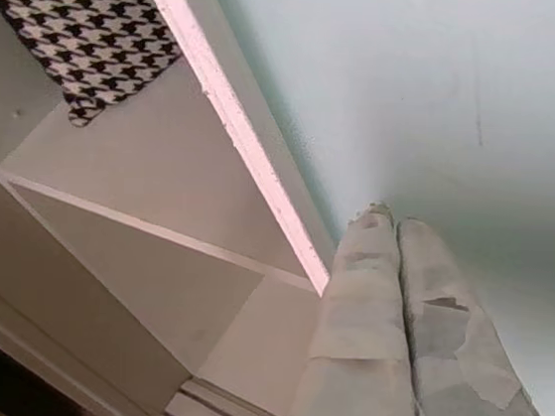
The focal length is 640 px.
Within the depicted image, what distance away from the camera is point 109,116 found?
2.126 feet

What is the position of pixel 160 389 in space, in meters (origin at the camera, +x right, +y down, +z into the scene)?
(-0.169, 0.263, 0.924)

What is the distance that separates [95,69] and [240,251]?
10.28 inches

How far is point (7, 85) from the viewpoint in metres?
0.660

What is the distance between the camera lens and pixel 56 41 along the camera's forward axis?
609 millimetres

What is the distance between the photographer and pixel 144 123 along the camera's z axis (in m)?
0.617

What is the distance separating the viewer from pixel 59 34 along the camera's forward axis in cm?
60.5

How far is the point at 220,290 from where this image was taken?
0.944m

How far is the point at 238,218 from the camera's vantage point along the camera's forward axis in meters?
0.493

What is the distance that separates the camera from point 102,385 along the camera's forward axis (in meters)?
0.857

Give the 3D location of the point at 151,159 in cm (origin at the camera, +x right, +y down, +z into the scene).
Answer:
(-11.0, -4.2, 58.3)

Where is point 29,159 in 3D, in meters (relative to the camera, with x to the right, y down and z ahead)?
(-0.244, -0.046, 0.662)

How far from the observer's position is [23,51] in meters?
0.662

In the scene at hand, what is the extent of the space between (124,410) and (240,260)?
529 mm
